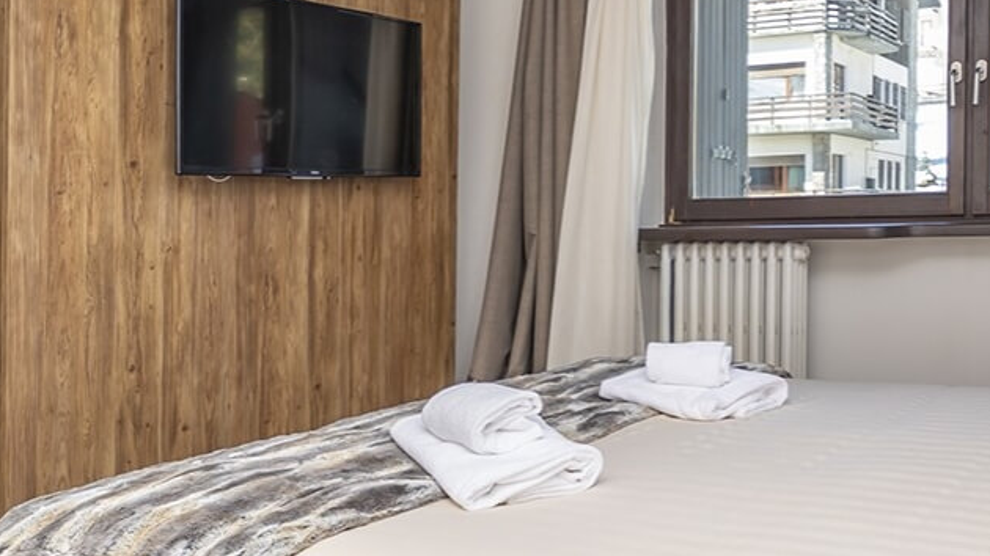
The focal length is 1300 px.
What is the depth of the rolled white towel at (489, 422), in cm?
193.4
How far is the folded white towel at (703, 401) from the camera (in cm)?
262.7
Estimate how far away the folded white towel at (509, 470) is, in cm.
183.2
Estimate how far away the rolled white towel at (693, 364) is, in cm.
268.2
